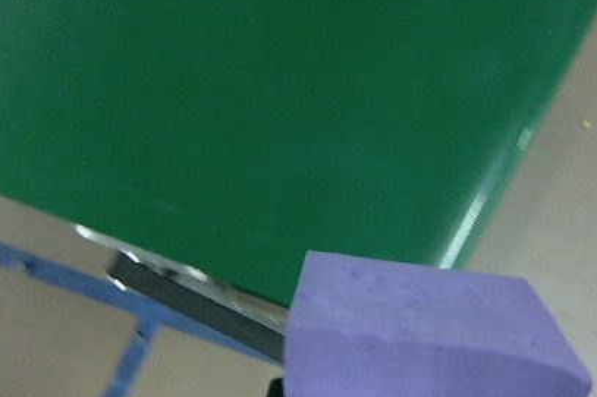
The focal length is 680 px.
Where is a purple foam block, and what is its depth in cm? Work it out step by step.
Pixel: (437, 383)
Opposite edges: (285, 385), (590, 385)
Apparent size = 590 - 285 = 305 px
Actual size ≈ 5.8 cm
Depth = focal length × actual size / apparent size = 680 × 5.8 / 305 = 12.9 cm
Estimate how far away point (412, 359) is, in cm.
12.8
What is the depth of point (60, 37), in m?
0.211
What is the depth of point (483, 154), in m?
0.233
